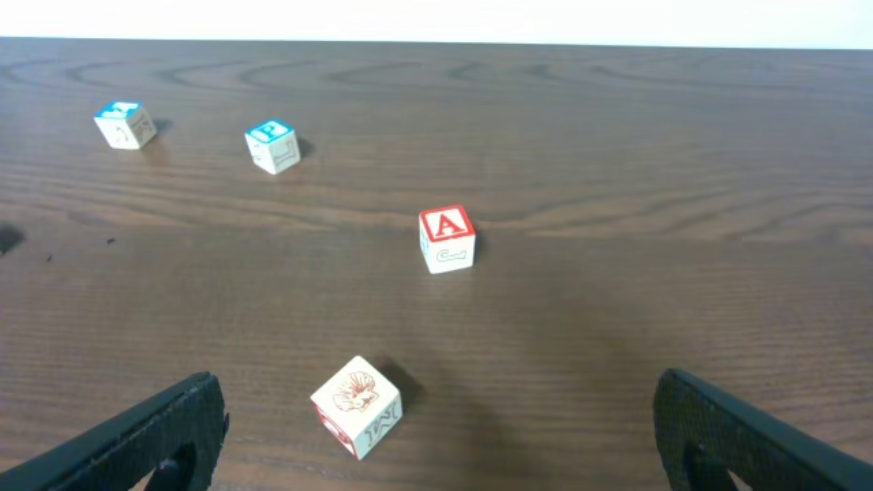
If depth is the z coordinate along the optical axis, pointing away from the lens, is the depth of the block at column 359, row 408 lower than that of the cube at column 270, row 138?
yes

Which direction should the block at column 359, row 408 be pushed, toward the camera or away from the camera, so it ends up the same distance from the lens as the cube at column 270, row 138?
away from the camera

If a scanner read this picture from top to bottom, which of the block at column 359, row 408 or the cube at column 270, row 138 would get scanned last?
the block

